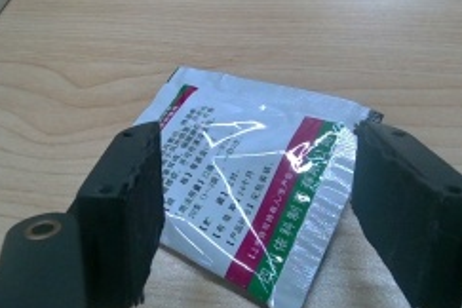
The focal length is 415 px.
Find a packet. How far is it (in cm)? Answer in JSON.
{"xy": [250, 187], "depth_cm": 13.1}
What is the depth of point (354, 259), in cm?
12.3
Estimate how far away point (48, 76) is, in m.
0.184
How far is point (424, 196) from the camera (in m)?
0.069
